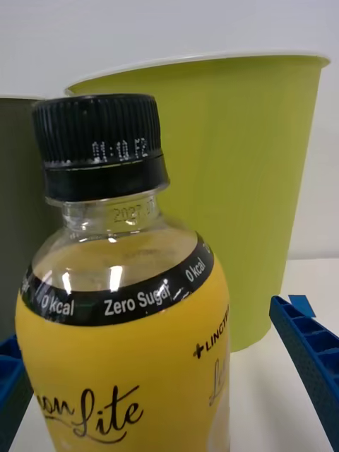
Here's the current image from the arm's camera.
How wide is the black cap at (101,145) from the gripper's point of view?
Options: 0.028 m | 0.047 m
0.028 m
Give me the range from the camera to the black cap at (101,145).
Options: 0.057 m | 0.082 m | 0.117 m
0.057 m
